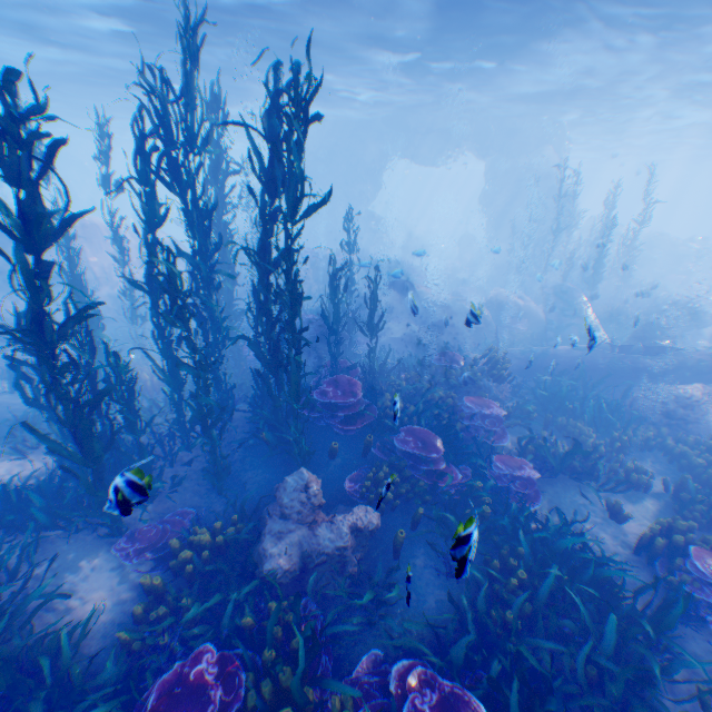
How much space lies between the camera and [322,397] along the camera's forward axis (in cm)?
841

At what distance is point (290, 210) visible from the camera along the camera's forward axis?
5.64m

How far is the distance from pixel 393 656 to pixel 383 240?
3423 cm

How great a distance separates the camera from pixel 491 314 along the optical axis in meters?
19.6

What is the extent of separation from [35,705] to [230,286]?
9.37m

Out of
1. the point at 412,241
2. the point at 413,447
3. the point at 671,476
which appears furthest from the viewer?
the point at 412,241

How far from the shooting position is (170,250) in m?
5.53

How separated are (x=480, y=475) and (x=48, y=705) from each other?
771 centimetres

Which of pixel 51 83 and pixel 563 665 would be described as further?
pixel 51 83

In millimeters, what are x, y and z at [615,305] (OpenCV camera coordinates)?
(14753, -2875, 20219)

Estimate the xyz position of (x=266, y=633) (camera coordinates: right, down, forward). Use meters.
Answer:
(-1.36, 4.21, 5.39)

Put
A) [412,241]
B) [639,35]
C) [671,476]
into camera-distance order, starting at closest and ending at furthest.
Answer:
[671,476] < [639,35] < [412,241]

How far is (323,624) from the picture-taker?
5.54 metres

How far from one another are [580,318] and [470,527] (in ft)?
56.2

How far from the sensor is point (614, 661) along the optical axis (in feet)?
16.8

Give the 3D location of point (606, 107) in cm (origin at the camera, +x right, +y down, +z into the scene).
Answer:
(1768, -1753, 2509)

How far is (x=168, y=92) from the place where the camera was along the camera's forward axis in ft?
20.2

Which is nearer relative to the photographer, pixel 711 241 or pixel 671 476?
pixel 671 476

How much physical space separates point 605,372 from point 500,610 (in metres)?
10.5

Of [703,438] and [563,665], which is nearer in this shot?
[563,665]

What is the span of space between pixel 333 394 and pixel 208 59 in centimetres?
2031

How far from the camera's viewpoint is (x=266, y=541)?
6.16 m

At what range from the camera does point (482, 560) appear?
6.77m
